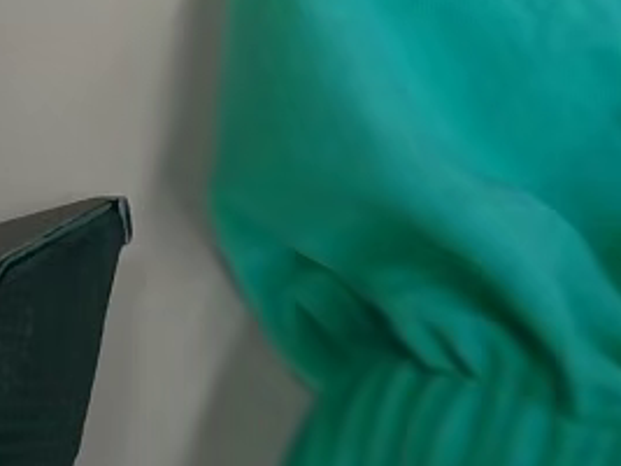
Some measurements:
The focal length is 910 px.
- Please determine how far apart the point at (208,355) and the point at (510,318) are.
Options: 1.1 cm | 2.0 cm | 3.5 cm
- 3.5 cm
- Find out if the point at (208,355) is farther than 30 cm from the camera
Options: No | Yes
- No
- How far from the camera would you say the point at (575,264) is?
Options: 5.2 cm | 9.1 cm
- 9.1 cm
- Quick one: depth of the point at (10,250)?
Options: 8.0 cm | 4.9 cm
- 8.0 cm
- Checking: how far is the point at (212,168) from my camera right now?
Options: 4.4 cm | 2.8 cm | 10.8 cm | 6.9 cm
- 10.8 cm
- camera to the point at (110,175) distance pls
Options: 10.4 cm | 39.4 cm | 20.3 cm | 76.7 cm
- 10.4 cm
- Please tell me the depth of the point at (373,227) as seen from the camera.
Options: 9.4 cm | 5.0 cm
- 9.4 cm
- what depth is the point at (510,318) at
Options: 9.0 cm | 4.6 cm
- 9.0 cm
